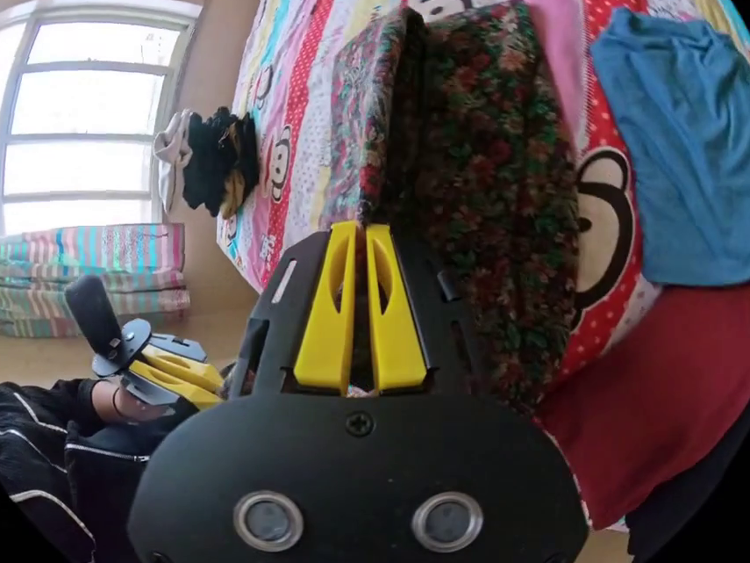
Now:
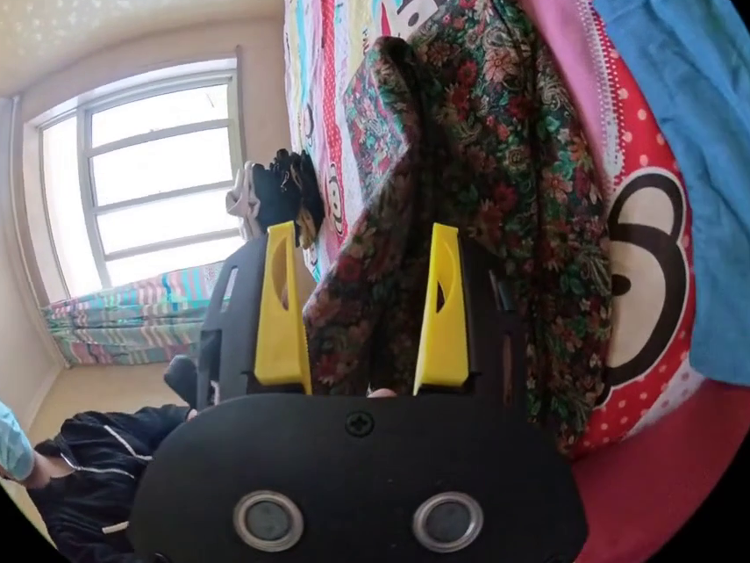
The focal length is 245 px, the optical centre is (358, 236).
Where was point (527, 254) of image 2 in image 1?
[514, 197]
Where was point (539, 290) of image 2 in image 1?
[515, 234]
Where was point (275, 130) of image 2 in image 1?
[212, 91]
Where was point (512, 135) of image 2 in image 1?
[514, 109]
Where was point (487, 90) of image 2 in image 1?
[498, 74]
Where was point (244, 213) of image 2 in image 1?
[172, 160]
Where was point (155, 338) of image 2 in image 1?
[42, 307]
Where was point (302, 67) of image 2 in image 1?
[274, 30]
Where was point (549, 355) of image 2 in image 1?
[522, 293]
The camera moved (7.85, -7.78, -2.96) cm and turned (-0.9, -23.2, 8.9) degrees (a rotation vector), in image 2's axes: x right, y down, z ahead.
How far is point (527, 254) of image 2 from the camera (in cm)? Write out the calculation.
Same point in image 1: (514, 197)
Lens distortion: too large to triangulate
Depth ≈ 15.5 cm
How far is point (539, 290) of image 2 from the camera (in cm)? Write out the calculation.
Same point in image 1: (515, 234)
Lens distortion: too large to triangulate
Depth ≈ 16.1 cm
